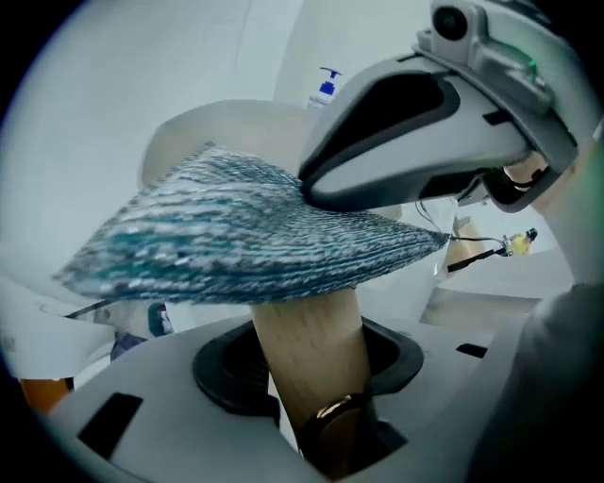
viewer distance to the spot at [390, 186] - 7 centimeters.
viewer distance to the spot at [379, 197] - 8 centimeters.
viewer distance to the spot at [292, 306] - 5 centimeters.
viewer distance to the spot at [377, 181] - 7 centimeters.
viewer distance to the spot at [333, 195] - 8 centimeters.
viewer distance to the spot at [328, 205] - 9 centimeters.
